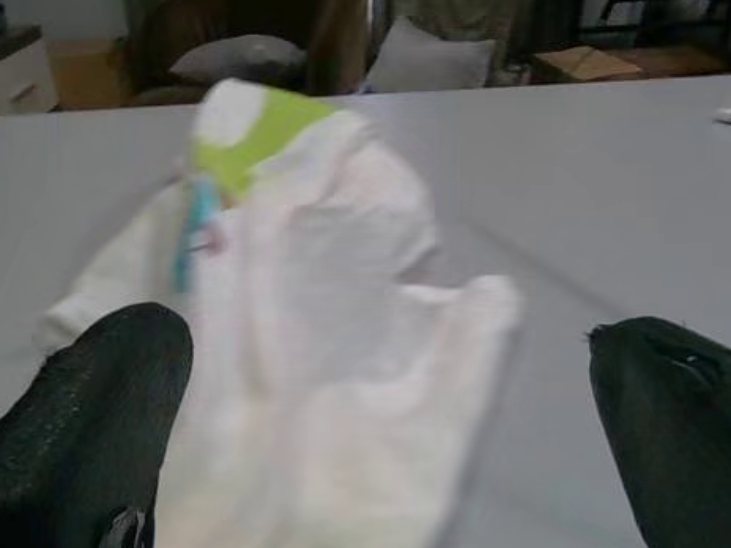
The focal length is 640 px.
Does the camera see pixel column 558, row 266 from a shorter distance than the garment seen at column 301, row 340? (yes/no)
No.
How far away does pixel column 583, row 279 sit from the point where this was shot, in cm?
The camera is 35.5 centimeters from pixel column 583, row 279.
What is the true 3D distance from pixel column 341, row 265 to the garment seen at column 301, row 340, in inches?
Roughly 1.8 inches in a straight line.
